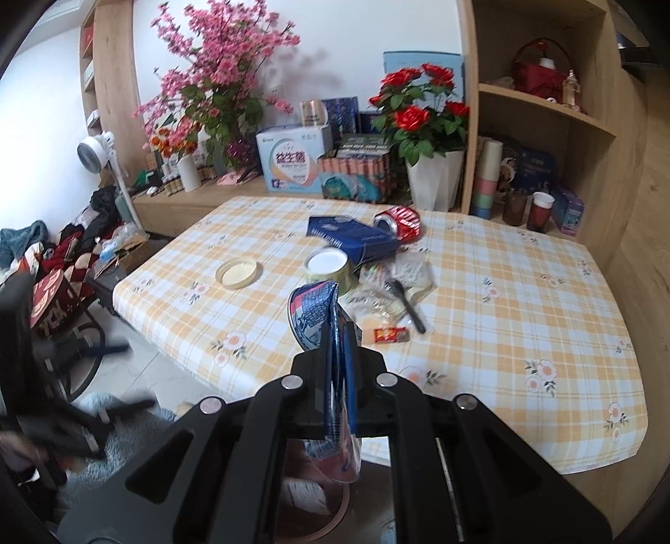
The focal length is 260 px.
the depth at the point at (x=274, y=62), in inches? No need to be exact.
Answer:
34
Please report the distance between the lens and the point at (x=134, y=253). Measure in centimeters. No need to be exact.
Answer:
92
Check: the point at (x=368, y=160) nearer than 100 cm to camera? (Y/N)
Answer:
Y
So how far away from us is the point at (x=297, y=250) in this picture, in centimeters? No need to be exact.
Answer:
55
